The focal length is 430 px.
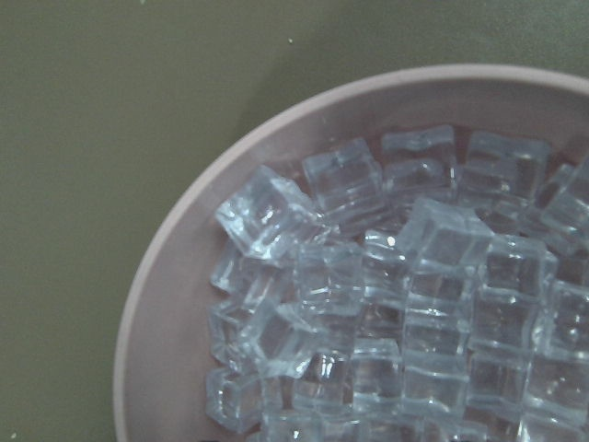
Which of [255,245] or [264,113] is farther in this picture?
[264,113]

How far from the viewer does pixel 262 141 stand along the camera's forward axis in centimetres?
11.9

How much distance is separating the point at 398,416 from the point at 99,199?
189 millimetres

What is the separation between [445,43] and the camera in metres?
0.197

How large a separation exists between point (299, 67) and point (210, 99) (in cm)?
4.9

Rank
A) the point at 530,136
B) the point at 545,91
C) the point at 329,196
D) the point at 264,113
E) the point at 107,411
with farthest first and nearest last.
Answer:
the point at 107,411
the point at 264,113
the point at 329,196
the point at 530,136
the point at 545,91

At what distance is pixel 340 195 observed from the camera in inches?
6.09

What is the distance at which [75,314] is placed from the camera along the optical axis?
0.820ft

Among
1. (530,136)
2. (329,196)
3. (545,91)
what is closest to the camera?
(545,91)

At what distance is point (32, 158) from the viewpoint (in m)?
0.245

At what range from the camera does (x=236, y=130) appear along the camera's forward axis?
0.220m

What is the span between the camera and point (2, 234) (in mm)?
254

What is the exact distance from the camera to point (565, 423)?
15.2 centimetres

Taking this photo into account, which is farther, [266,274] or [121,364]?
[266,274]

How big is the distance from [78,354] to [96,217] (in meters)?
0.084

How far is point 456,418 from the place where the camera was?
0.166 m

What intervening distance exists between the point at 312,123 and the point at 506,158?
0.070m

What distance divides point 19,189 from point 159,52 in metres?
0.117

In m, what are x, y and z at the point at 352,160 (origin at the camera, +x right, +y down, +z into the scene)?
(0.020, -0.021, 0.150)

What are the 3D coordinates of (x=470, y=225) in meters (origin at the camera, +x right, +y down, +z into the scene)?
(0.062, 0.002, 0.152)

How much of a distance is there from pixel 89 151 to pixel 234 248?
0.439ft

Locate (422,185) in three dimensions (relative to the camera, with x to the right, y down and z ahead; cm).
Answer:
(4.6, -1.2, 15.4)

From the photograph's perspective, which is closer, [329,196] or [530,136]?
[530,136]
